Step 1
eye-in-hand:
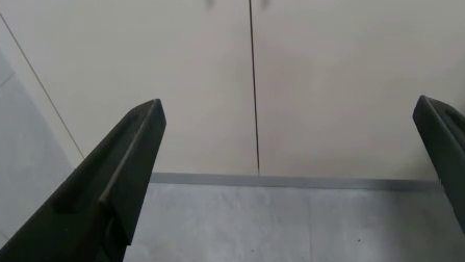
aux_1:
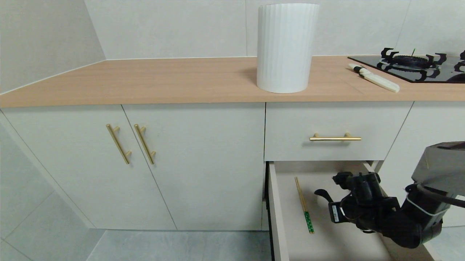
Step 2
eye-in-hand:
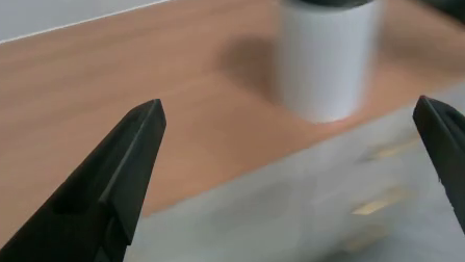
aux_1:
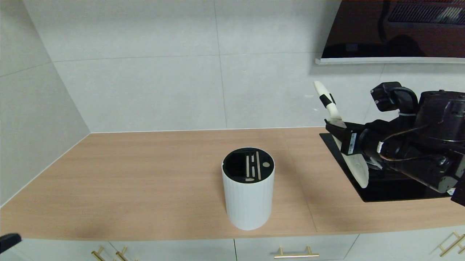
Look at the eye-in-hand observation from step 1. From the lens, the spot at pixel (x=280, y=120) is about 68 cm away.
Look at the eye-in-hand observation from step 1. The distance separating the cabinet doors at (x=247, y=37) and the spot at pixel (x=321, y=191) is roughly 54 cm.
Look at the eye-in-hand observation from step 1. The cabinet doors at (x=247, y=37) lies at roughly 55 cm from the camera.
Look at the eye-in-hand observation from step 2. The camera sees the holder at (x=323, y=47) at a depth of 45 cm.
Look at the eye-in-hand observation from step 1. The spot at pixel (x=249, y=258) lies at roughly 81 cm from the camera.
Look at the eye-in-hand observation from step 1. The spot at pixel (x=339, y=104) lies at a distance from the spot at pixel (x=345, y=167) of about 20 cm.
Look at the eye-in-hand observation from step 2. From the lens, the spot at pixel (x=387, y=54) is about 67 cm away.
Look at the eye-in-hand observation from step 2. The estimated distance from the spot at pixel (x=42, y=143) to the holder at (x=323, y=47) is 48 cm.
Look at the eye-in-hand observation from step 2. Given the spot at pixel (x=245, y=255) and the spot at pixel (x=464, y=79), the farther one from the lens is the spot at pixel (x=245, y=255).
